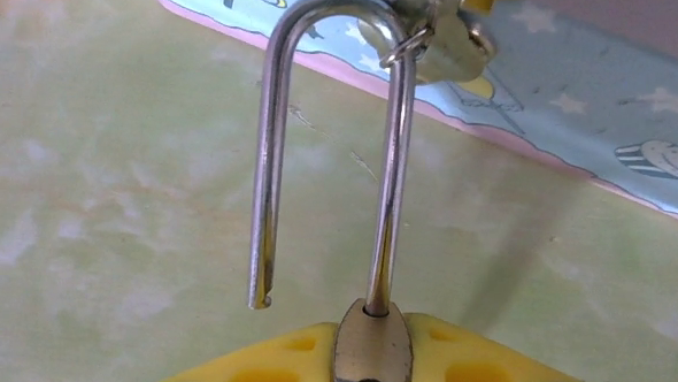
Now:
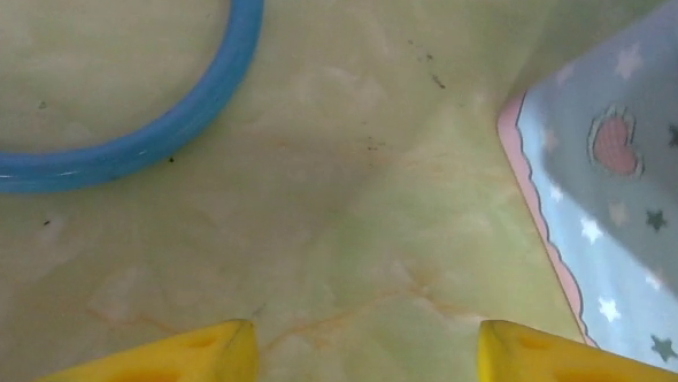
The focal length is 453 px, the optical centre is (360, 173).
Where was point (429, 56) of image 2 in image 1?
out of view
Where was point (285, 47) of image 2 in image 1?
out of view
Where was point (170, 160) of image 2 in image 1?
out of view
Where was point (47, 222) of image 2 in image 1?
out of view
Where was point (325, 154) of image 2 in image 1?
out of view
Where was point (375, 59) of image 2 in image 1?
out of view
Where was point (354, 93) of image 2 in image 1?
out of view
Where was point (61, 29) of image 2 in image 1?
out of view
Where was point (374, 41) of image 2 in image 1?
out of view
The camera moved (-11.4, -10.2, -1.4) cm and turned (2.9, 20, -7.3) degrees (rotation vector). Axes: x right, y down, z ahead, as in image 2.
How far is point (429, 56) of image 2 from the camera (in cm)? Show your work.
Match in image 1: out of view, so can't triangulate
Depth by eye ≈ 13.9 cm
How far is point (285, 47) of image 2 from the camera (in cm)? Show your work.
Match in image 1: out of view, so can't triangulate
Depth by eye ≈ 12.5 cm
